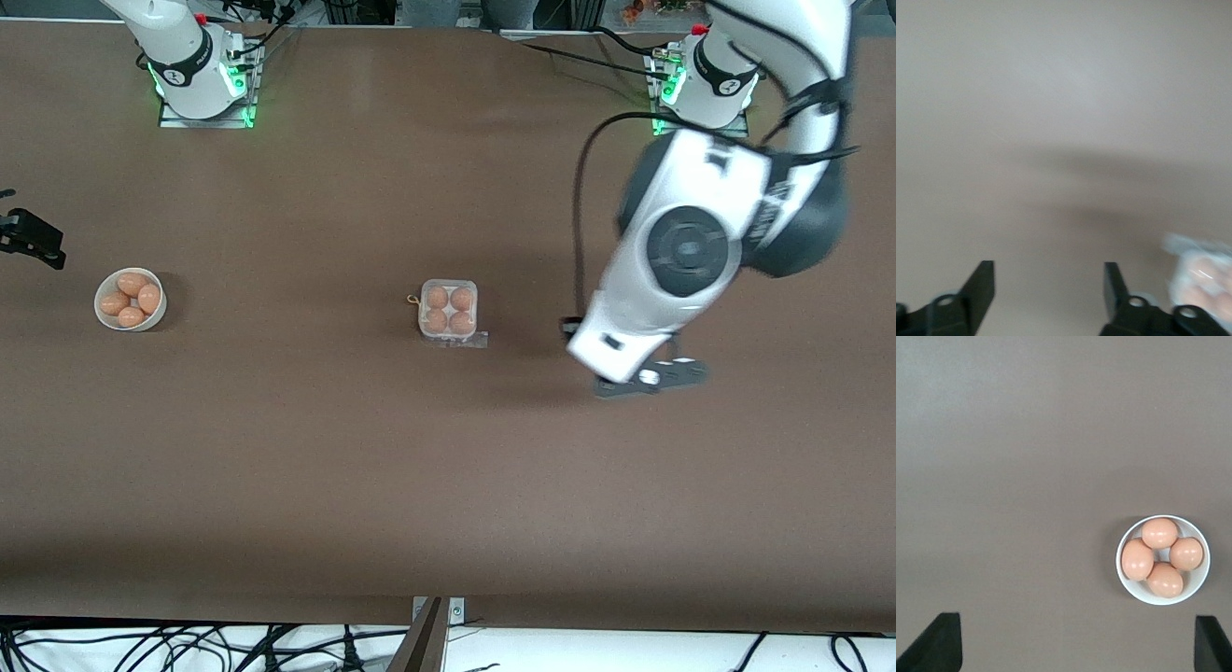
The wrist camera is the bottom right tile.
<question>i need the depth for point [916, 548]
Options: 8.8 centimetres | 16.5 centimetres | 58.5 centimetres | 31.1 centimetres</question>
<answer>58.5 centimetres</answer>
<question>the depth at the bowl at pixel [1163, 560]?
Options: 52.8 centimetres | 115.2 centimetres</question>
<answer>52.8 centimetres</answer>
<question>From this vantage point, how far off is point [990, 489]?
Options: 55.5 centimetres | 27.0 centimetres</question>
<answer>55.5 centimetres</answer>
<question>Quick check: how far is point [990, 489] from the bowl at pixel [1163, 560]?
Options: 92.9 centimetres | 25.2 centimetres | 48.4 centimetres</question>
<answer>25.2 centimetres</answer>
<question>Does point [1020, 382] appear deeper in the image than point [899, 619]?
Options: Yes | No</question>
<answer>No</answer>
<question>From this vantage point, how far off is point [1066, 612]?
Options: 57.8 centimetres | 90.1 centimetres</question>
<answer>57.8 centimetres</answer>
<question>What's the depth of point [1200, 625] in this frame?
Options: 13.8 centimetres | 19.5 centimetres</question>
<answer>13.8 centimetres</answer>
